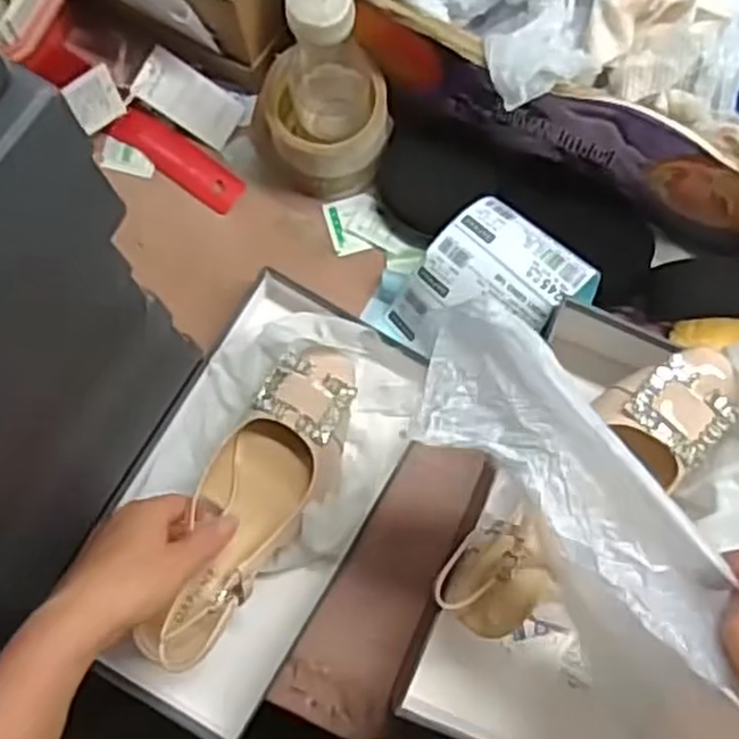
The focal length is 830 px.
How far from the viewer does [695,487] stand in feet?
1.76

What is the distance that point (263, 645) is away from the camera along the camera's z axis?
575mm

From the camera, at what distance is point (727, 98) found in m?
0.53

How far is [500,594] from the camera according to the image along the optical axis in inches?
20.49

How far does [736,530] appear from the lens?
1.636 ft

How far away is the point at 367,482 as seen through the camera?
23.54 inches

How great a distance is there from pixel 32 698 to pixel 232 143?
446mm

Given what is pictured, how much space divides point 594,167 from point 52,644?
1.566 feet

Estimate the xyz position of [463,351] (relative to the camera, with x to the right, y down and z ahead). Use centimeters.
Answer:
(5.2, -0.7, 43.6)

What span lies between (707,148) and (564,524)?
0.877ft

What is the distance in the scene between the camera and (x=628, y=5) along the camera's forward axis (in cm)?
52.6

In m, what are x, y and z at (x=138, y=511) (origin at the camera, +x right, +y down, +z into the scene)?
(-0.137, 0.088, 0.505)

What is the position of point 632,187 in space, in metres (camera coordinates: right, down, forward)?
(0.197, -0.132, 0.609)

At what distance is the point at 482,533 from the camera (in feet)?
1.73

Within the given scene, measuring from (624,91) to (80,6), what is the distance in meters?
0.45

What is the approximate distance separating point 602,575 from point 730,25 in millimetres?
358

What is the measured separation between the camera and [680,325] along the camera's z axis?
629 mm

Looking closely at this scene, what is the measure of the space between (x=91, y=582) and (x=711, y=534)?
1.212 ft
